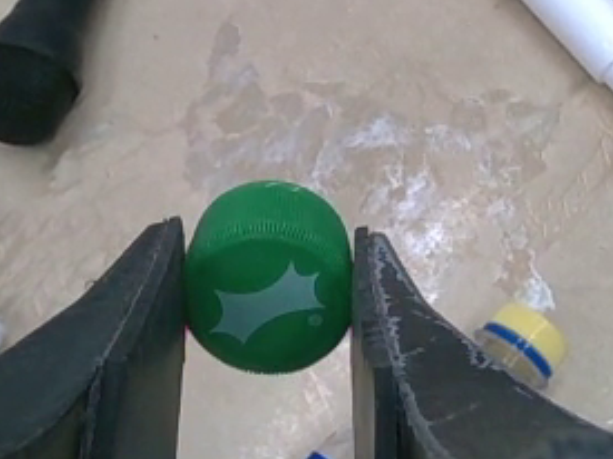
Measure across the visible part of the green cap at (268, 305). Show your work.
True size ≈ 3.1 cm
Opposite edges: (268, 181), (268, 373)
Size in pixels = 373 − 181 = 192 px
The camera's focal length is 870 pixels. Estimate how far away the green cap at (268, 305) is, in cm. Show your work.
Depth = focal length × true size / size in pixels = 870 × 3.1 / 192 = 14.0 cm
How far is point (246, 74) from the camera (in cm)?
42.3
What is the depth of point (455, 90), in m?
0.414
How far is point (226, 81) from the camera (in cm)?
42.1
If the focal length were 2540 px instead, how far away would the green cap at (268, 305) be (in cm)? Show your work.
Depth = focal length × true size / size in pixels = 2540 × 3.1 / 192 = 41.0 cm
